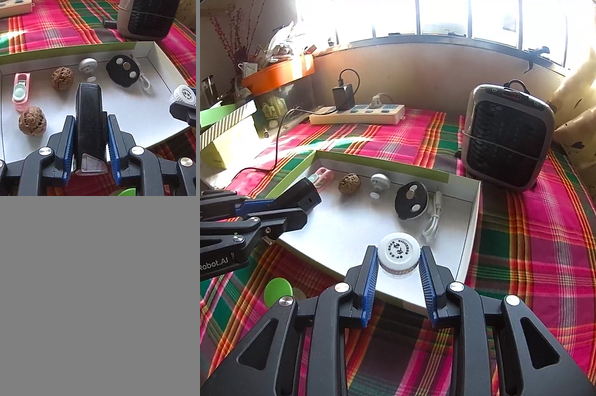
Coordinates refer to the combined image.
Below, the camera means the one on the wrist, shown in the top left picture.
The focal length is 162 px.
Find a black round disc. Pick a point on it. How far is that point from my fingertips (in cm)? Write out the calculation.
Where the fingertips would meet: at (89, 120), depth: about 13.1 cm
Black round disc: at (123, 71), depth: about 21.7 cm
Ahead = object depth - fingertip depth = 21.7 - 13.1 = 8.6 cm
Right of the fingertips: about 4.5 cm
Down from the fingertips: about -4.5 cm
Distance = sqrt(ahead^2 + right^2 + down^2) = sqrt(8.6^2 + 4.5^2 + (-4.5)^2) = 10.7 cm
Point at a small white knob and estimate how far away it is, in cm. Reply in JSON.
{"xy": [88, 66], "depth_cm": 21.0}
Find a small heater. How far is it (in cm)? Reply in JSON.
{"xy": [149, 5], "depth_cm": 25.0}
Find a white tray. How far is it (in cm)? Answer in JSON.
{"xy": [145, 113], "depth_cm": 19.9}
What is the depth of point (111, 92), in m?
0.212
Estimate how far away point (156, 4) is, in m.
0.249
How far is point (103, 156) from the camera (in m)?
0.093
